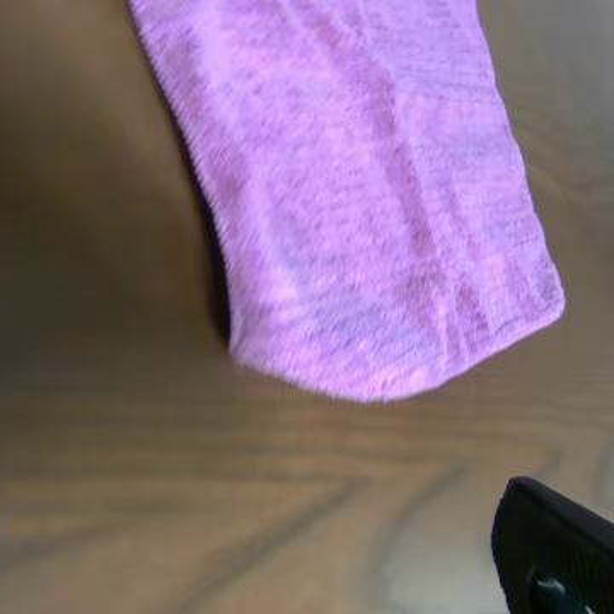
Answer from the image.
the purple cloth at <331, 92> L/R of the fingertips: Right
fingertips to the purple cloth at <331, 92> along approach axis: 22.2cm
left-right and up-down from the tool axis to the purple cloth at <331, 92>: Right by 4.7cm and up by 4.8cm
